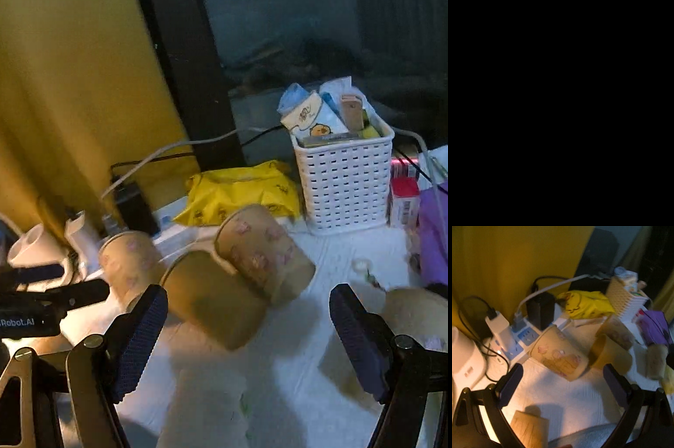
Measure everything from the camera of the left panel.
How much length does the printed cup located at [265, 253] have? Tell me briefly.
The object referred to as the printed cup located at [265, 253] is roughly 10.0 centimeters long.
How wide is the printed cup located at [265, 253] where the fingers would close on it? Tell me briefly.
The printed cup located at [265, 253] is approximately 5.8 centimeters in width.
